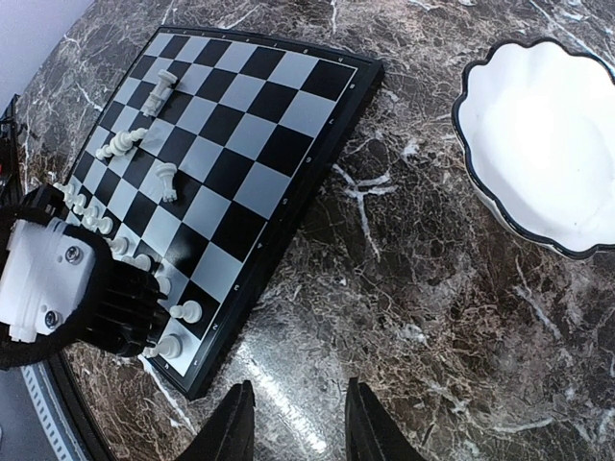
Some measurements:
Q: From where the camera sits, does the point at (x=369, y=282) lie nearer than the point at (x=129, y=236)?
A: yes
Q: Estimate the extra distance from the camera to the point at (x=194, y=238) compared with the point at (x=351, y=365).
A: 3.7 cm
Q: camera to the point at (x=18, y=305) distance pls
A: 9.2 cm
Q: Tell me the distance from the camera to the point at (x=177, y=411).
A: 22.6 cm
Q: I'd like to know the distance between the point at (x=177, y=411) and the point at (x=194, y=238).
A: 14.2 cm
